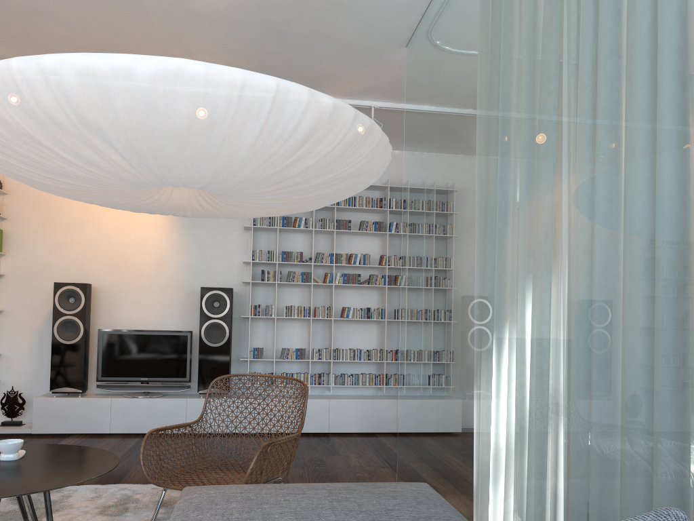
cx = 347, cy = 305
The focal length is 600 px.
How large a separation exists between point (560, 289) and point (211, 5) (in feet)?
8.76

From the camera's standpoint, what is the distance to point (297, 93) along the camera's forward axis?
5.08 ft

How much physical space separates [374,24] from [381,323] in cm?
305

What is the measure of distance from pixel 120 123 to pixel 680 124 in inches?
51.5

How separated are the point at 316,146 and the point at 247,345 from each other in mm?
4234

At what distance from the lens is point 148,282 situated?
18.6 ft

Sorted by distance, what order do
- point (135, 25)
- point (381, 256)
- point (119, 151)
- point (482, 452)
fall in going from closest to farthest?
point (119, 151)
point (482, 452)
point (135, 25)
point (381, 256)

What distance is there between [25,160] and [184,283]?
13.2 feet

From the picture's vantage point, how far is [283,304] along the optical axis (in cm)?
585

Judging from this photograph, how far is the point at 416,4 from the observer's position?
3.30 m

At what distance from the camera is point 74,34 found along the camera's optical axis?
374 cm

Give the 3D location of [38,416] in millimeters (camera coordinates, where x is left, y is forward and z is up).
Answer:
(2653, 5150, -955)

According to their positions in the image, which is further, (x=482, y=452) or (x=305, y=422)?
(x=305, y=422)

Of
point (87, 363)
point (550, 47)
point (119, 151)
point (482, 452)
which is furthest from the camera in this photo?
point (87, 363)

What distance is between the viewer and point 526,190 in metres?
2.03

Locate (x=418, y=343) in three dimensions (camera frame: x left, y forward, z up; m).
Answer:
(-0.39, 3.31, -0.21)

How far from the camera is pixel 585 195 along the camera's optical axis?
1.66 meters

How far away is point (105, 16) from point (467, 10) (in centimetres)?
216

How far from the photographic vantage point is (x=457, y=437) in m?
2.63

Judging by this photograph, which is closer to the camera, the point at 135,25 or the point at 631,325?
the point at 631,325

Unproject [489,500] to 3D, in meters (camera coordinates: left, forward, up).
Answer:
(-0.54, 2.26, -0.74)

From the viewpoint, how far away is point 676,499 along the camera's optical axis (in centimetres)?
127

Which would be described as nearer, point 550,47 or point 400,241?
point 550,47
